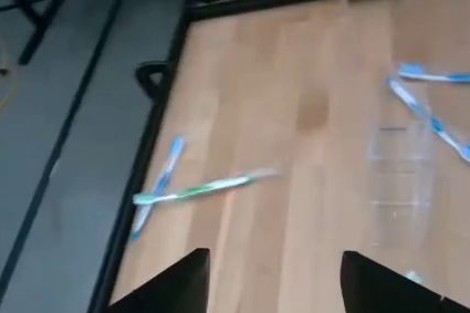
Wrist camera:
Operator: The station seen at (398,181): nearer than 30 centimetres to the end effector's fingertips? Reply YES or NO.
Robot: NO.
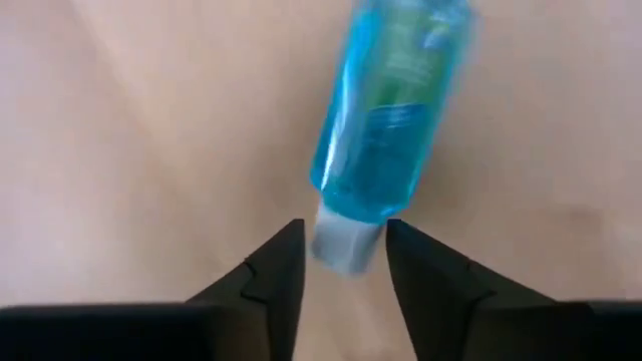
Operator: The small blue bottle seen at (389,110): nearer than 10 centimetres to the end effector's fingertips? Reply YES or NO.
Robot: YES.
